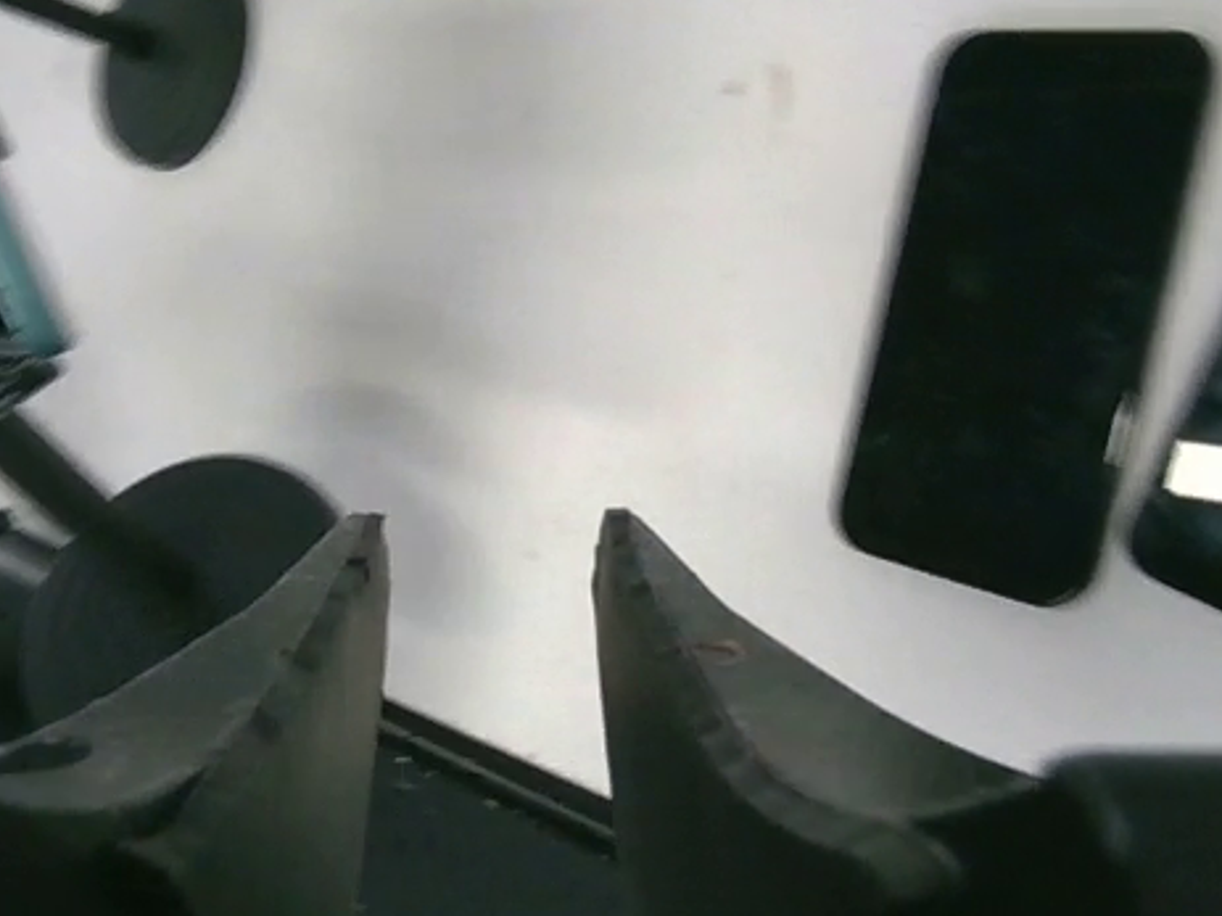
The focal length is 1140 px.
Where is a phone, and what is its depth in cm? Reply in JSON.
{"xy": [1070, 106], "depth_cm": 29.3}
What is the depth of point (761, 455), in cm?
34.8
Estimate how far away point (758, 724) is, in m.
0.079
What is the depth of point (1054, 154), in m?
0.295
